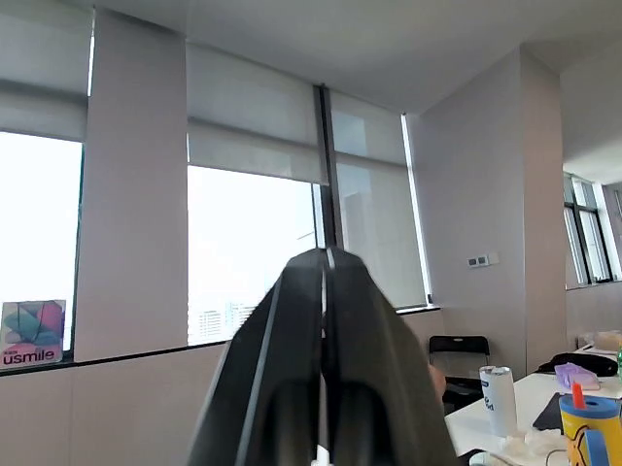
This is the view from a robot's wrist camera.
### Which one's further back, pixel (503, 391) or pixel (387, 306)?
pixel (503, 391)

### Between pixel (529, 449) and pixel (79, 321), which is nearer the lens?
pixel (529, 449)

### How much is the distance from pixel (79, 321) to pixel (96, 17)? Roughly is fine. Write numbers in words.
one thousand four hundred sixty-four millimetres

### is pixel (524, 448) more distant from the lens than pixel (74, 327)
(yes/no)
no

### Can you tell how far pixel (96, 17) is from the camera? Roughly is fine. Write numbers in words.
one thousand four hundred thirty-one millimetres

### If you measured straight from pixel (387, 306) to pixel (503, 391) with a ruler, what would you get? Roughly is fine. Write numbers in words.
nine hundred eighteen millimetres

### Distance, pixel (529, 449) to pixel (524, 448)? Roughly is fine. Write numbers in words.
fourteen millimetres

